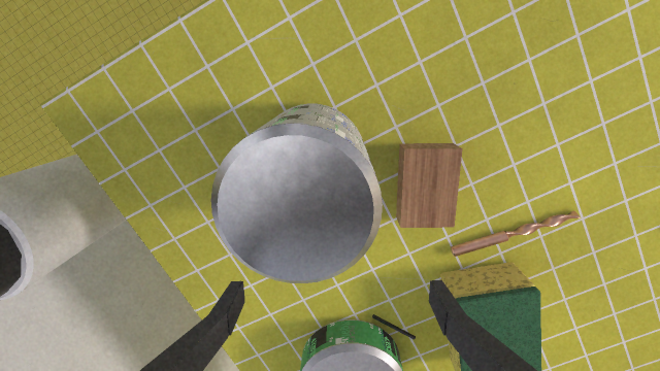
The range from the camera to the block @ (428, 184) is 24 cm.
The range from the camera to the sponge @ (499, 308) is 24 cm.
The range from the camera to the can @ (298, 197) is 14 cm.
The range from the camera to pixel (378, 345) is 27 cm.
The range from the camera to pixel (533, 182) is 25 cm.
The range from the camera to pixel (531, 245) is 27 cm.
